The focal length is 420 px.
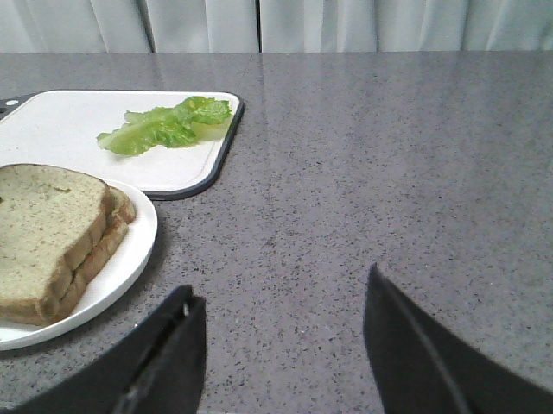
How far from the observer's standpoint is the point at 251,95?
23.80 inches

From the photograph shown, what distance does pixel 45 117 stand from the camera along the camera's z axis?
21.77 inches

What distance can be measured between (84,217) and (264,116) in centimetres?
28.6

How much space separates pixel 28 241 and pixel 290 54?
544 mm

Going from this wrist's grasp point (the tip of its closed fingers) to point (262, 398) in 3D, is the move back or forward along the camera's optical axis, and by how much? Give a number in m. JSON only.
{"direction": "forward", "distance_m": 0.134}

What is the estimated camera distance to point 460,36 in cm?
70.4

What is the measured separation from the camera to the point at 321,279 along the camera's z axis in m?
0.32

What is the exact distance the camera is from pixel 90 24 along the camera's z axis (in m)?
0.75

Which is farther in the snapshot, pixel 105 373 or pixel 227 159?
pixel 227 159

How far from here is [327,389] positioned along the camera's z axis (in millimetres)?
254

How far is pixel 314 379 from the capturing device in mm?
259

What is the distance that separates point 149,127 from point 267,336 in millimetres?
302

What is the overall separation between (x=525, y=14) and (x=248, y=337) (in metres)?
0.69

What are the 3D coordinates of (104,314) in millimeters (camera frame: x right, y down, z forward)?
(-120, 83, 303)

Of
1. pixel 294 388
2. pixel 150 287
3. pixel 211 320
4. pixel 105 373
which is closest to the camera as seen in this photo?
pixel 105 373

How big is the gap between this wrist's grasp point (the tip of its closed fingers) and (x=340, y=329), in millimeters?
184

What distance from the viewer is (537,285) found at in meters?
0.31

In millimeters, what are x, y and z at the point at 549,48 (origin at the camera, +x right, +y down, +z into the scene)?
(453, -244, 705)

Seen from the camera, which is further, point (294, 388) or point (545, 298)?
point (545, 298)

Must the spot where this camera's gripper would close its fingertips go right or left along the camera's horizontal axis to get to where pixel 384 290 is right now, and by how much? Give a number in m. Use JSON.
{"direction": "right", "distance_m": 0.024}

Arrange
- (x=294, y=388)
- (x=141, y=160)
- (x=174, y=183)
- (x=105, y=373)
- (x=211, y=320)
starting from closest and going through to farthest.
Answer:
(x=105, y=373) < (x=294, y=388) < (x=211, y=320) < (x=174, y=183) < (x=141, y=160)

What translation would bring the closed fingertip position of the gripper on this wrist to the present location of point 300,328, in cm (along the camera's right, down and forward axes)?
(1.5, 5.7, 17.2)

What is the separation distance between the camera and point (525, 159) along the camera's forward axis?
1.455ft

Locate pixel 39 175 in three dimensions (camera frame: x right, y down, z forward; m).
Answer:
(-0.201, -0.018, 0.368)

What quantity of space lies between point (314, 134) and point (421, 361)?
17.38 inches

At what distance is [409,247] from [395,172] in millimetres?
109
